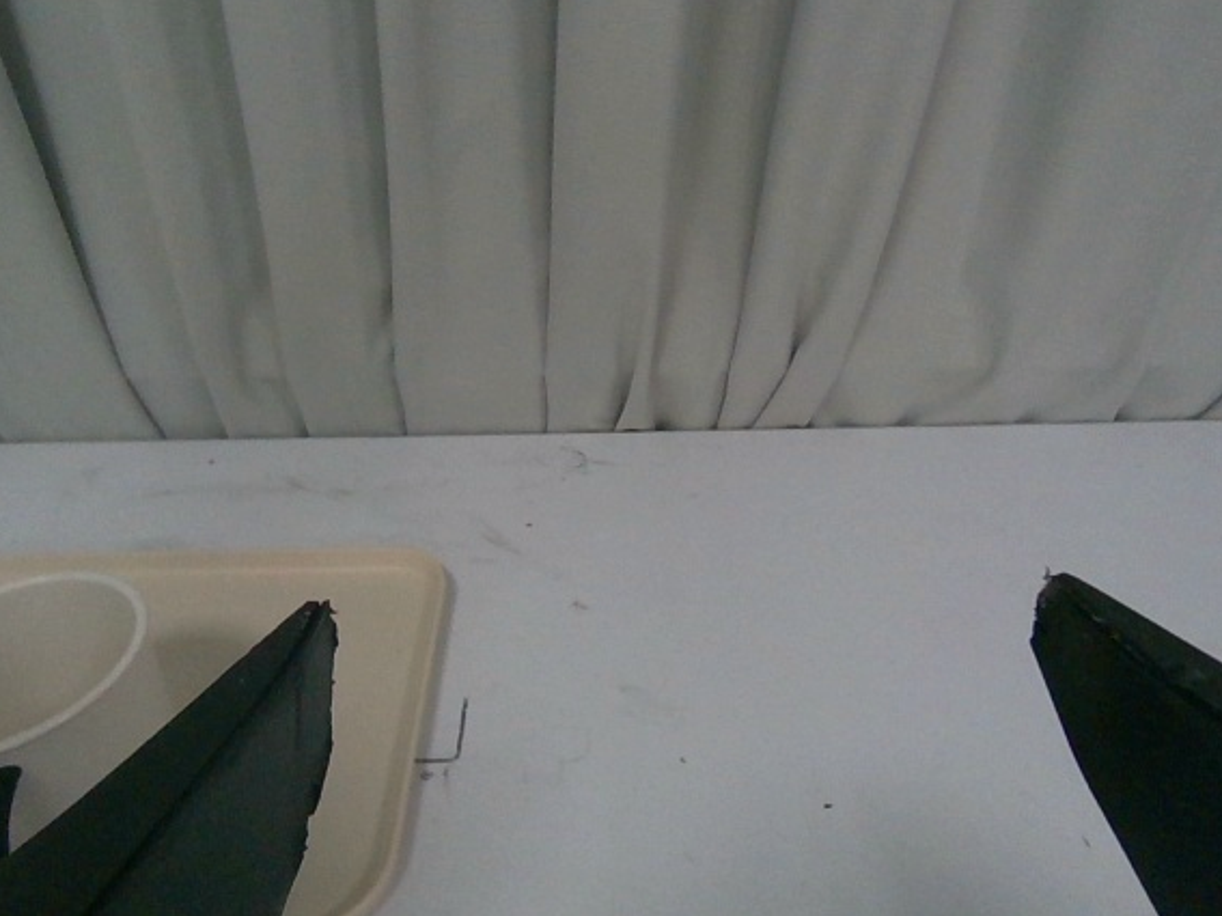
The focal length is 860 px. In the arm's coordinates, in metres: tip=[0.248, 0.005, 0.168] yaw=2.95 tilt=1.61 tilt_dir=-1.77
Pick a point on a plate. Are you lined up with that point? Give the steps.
Plate: at (376, 729)
Spot straight below the gripper: below the image
Error right in the image ≈ -0.108 m
Error up in the image ≈ 0.207 m
Image right, in the arm's axes = (cos(yaw), sin(yaw)) = (cos(2.95), sin(2.95)) = (-0.982, 0.190)
Image up, in the arm's axes = (-sin(yaw), cos(yaw)) = (-0.190, -0.982)
Move = error right × image right + error up × image up = -0.108 × (-0.982, 0.190) + 0.207 × (-0.190, -0.982) = (0.067, -0.224) m
New position = tip + move = (0.248, 0.005) + (0.067, -0.224) = (0.315, -0.219) m
Length of the move = √(0.067² + (-0.224)²) = 0.234 m
Lined up (within 0.02 m)? 0.234 ≥ 0.02, so no
